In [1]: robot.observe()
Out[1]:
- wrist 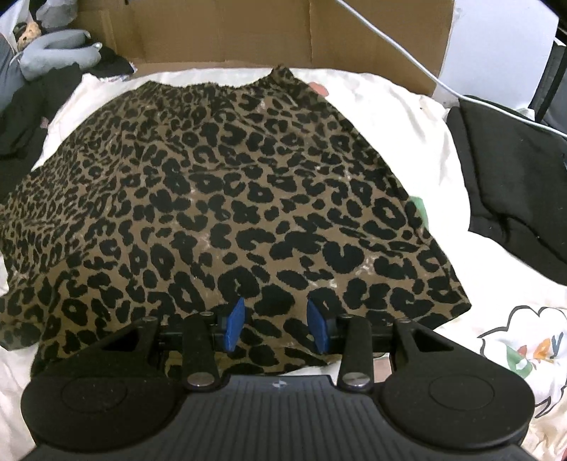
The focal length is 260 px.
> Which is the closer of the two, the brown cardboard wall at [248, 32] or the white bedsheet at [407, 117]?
the white bedsheet
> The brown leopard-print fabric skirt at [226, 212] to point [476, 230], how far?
approximately 25.0 cm
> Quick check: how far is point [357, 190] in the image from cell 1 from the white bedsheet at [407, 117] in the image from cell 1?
approximately 17.8 cm
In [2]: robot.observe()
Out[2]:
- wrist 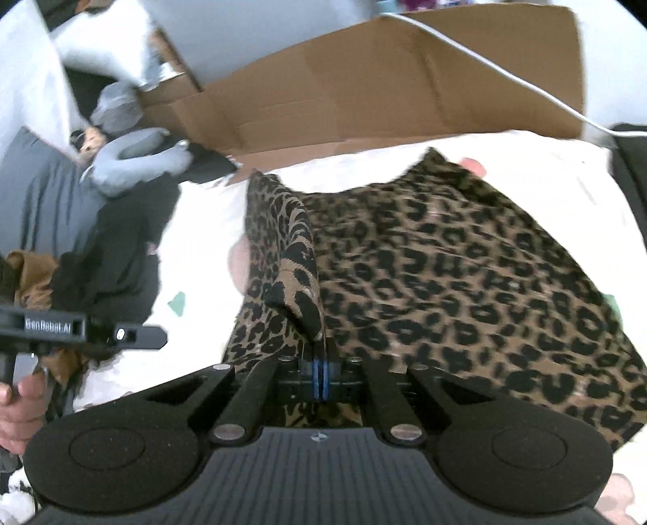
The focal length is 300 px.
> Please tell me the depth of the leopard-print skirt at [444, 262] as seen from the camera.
approximately 27.5 cm
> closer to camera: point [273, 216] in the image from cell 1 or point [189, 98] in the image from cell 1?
point [273, 216] in the image from cell 1
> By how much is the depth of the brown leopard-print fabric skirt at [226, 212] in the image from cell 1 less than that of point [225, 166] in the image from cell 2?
46.0 cm
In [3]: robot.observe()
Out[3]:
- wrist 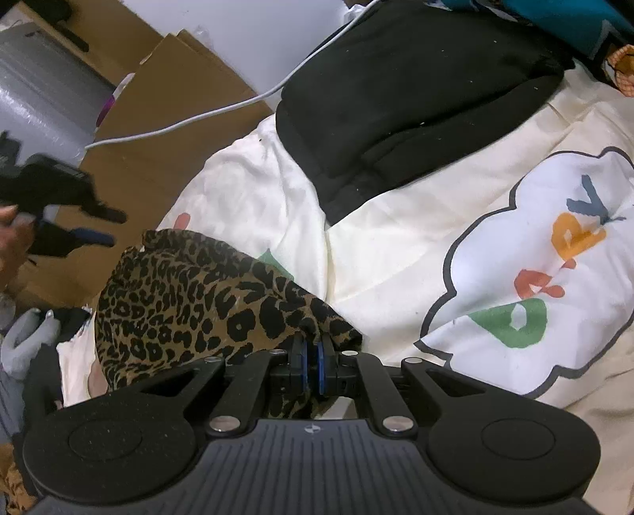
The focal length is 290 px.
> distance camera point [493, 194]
approximately 15.0 cm
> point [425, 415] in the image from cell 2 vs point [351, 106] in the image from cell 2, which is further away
point [351, 106] in the image from cell 2
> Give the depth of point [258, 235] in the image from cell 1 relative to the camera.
approximately 21.7 cm
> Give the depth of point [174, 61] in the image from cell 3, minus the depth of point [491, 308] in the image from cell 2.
7.5 cm
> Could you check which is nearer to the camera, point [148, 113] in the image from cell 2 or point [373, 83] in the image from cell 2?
point [373, 83] in the image from cell 2
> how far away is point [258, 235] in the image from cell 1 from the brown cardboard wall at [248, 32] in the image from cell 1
approximately 48.3 cm
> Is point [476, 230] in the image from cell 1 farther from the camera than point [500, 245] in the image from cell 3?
yes
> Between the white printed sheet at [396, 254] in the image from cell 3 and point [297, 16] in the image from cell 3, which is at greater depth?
point [297, 16] in the image from cell 3
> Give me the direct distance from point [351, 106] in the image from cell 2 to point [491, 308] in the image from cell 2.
approximately 43.8 cm
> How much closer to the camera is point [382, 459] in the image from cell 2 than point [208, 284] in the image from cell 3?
20.1 cm
